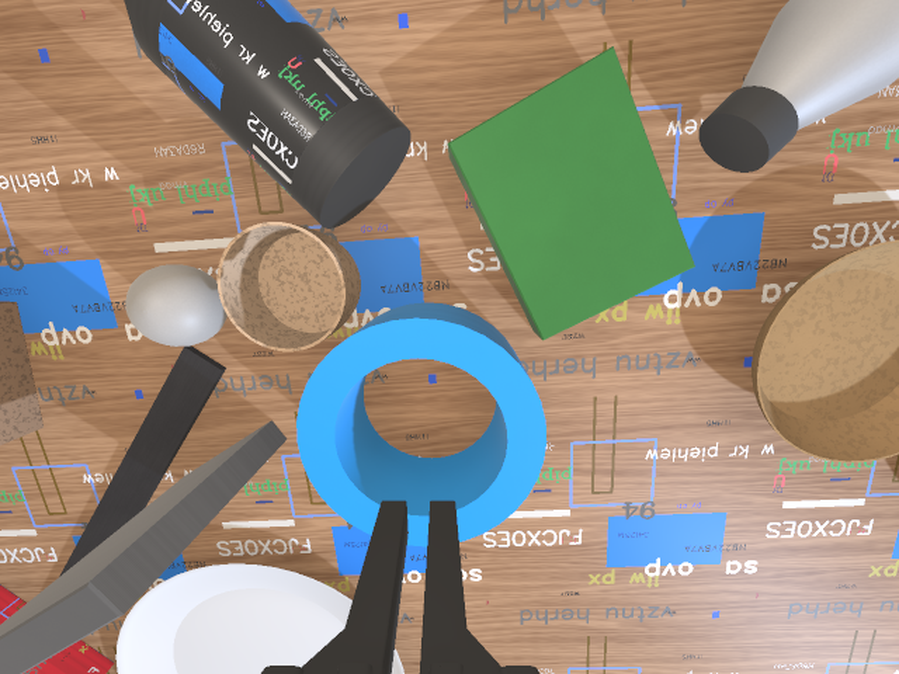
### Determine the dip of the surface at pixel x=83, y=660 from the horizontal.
About 90 degrees

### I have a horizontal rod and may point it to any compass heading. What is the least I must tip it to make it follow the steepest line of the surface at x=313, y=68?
About 35 degrees

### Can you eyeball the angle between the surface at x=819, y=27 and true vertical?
About 44 degrees

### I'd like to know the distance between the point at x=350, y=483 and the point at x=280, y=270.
About 111 mm

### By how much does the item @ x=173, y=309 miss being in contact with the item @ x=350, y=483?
About 57 mm

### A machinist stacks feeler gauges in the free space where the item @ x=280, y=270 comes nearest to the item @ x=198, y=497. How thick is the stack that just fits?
About 57 mm

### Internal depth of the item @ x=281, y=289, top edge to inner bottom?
About 28 mm

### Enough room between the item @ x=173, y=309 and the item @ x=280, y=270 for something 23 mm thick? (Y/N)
N

